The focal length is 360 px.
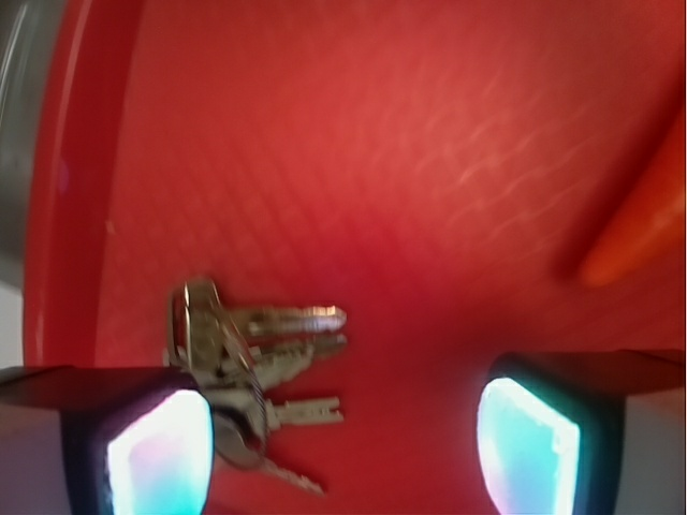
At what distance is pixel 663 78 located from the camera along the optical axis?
0.082 m

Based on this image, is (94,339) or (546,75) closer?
(546,75)

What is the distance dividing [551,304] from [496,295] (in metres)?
0.015

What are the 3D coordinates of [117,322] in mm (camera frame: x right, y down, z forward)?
(-78, 22, 128)

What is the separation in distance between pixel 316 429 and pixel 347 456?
0.55 inches

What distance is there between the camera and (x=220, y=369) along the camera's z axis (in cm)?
11.4

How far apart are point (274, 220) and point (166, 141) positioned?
0.045 m

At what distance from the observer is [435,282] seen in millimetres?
104

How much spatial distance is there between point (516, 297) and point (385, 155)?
0.056 meters

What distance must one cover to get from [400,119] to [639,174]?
6.6 centimetres

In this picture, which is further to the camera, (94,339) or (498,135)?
(94,339)

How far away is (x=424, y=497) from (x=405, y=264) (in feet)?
0.263

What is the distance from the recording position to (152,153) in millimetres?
115

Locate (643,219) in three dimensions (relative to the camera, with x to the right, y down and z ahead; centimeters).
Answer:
(7.6, -1.0, 7.8)

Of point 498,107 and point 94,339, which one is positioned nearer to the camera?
point 498,107

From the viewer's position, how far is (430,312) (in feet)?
0.346

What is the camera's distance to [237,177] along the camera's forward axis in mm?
111

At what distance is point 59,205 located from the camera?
109mm

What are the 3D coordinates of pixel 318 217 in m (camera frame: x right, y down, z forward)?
(-0.002, -0.014, 0.108)

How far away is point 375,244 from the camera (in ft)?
0.347

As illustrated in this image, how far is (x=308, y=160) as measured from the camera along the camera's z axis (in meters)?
0.106
